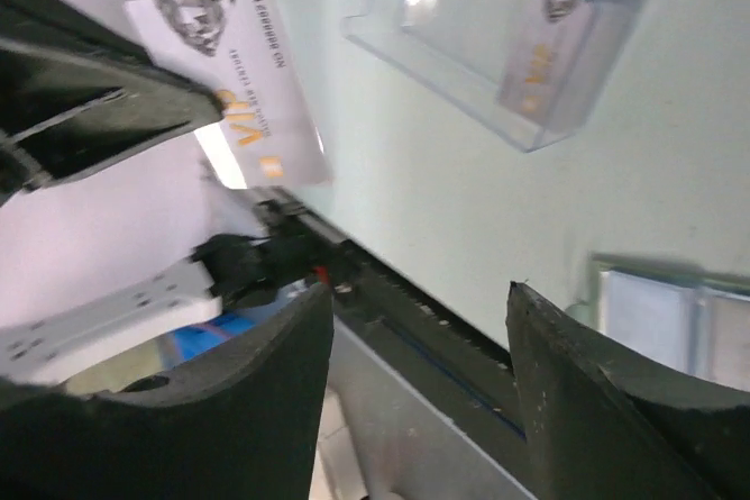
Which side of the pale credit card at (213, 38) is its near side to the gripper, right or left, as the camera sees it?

right

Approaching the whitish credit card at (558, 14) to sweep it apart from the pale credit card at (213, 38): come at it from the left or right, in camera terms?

left

